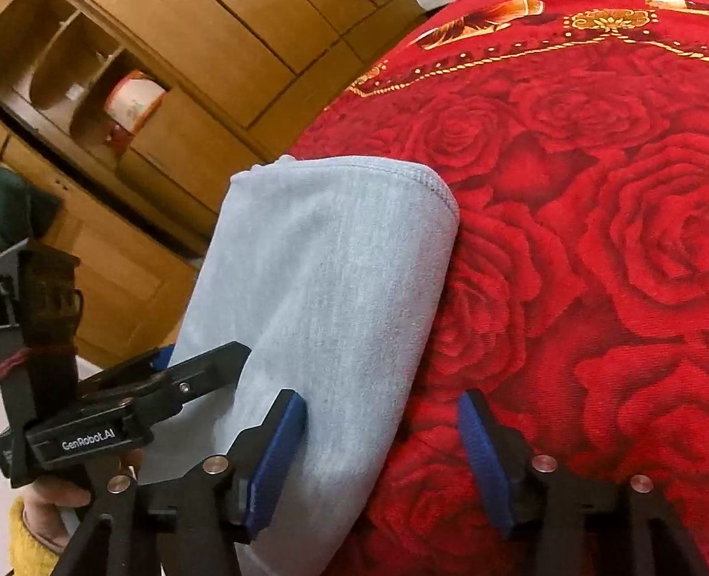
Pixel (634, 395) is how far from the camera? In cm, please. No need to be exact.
7 cm.
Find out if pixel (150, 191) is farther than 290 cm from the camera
No
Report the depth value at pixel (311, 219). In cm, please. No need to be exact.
I'd say 14 cm.
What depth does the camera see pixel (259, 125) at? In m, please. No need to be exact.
Somewhere near 1.45 m.
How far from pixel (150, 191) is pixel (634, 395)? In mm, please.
1911 mm
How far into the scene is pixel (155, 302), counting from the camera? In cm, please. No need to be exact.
That's 160 cm.
